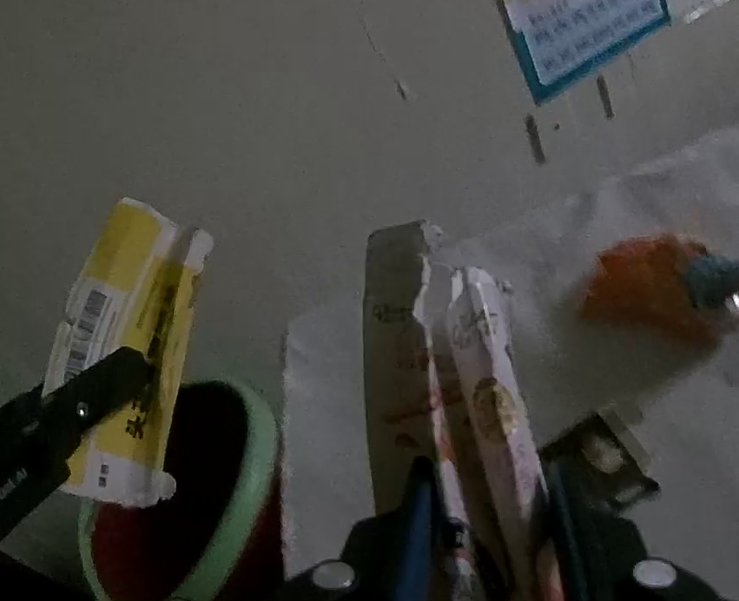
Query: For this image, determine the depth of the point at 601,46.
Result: Estimated at 76 centimetres.
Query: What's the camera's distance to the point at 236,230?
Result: Maybe 62 centimetres.
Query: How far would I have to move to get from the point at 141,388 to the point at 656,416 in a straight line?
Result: Looks like 28 centimetres.
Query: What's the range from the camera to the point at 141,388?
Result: 19 centimetres from the camera.
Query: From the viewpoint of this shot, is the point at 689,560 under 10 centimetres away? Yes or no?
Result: No.
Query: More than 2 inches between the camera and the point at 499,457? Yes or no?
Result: Yes.
